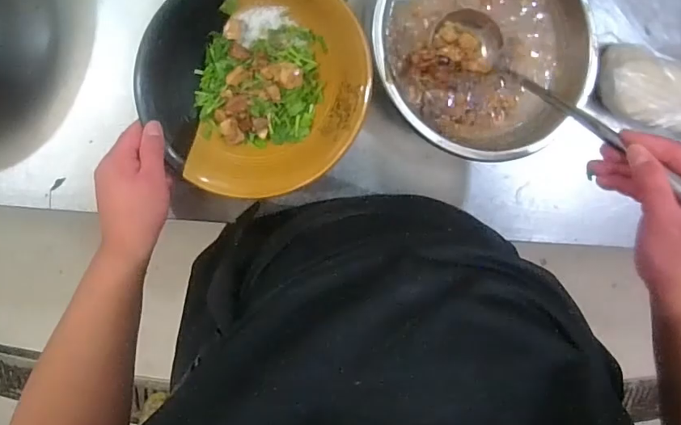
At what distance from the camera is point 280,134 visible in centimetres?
49.2

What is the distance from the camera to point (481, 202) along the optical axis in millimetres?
566

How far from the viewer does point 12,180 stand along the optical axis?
0.515 meters

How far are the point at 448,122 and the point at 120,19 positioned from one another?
1.209ft

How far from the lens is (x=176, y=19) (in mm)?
427

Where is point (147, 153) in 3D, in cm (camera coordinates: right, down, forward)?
(-17.6, -5.4, 42.9)

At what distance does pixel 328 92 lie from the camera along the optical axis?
18.79 inches

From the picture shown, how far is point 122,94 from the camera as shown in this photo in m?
0.496

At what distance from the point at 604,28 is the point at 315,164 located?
39.7 cm

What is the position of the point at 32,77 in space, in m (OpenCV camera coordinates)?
(-0.358, -0.158, 0.483)

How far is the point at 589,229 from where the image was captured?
58.8 centimetres

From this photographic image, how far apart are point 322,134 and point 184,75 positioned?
15.1 cm

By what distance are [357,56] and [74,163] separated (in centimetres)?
34.1

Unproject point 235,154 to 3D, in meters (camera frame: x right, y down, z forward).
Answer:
(-0.099, -0.055, 0.462)

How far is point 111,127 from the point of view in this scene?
1.665 ft

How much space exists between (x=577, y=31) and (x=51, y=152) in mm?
612

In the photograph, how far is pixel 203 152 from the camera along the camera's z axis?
46.4cm
